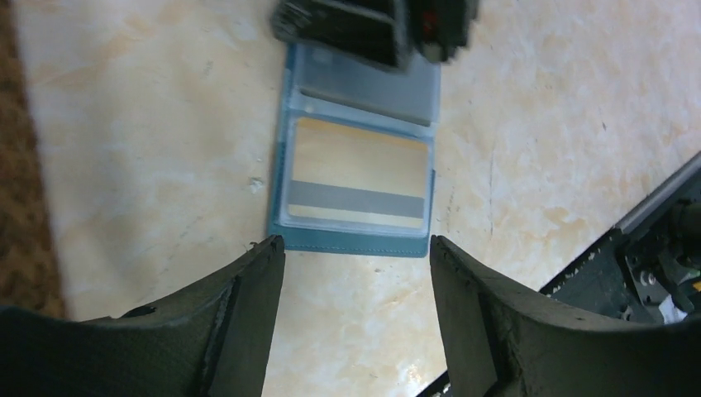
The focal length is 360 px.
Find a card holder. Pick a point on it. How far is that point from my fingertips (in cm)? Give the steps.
Where the fingertips would meet: pixel (356, 245), depth ~ 14.9 cm
Card holder: pixel (351, 200), depth ~ 21.0 cm
Forward = object depth - fingertip depth = 21.0 - 14.9 = 6.1 cm
Right of the fingertips ~ -0.3 cm
Down from the fingertips ~ -1.8 cm
Total distance = sqrt(forward**2 + right**2 + down**2) = sqrt(6.1**2 + (-0.3)**2 + (-1.8)**2) = 6.4 cm
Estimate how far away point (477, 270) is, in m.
0.109
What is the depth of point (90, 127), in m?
0.162
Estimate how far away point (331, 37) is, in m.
0.165
